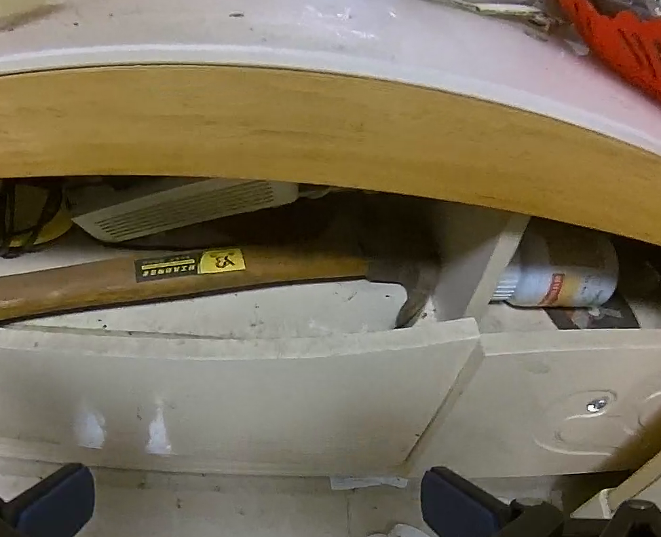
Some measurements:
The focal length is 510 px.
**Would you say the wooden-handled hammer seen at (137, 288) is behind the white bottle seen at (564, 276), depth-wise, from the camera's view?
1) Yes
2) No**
2

